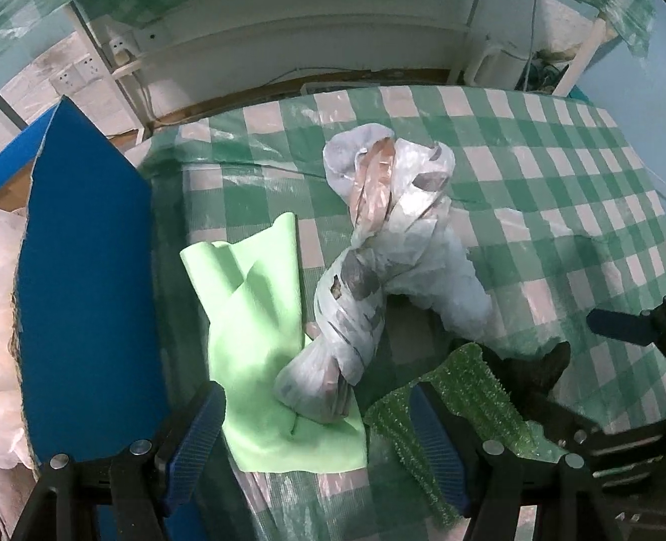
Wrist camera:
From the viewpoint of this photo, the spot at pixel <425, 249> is 13.5 centimetres away.
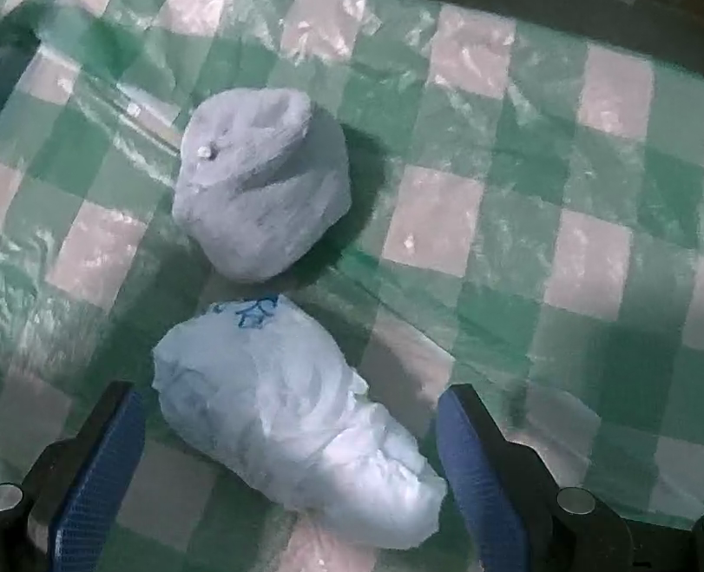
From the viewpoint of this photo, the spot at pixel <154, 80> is 19.2 centimetres away.
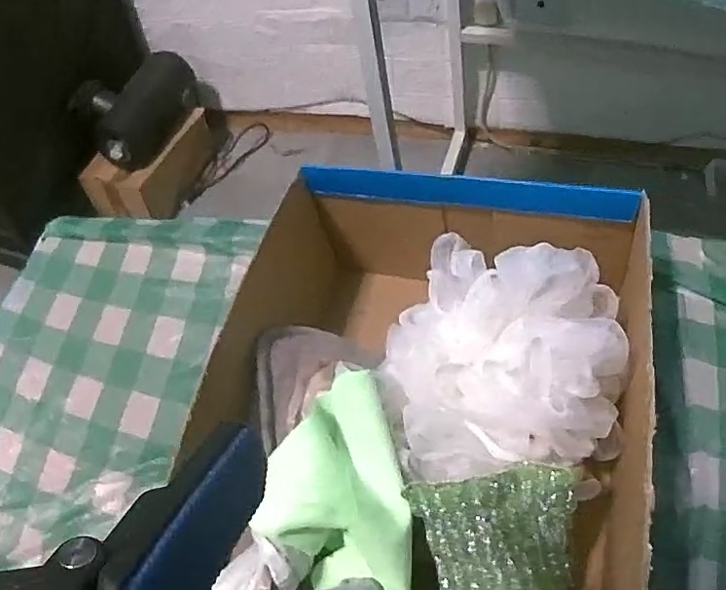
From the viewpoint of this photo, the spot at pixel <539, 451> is 25.8 centimetres away.
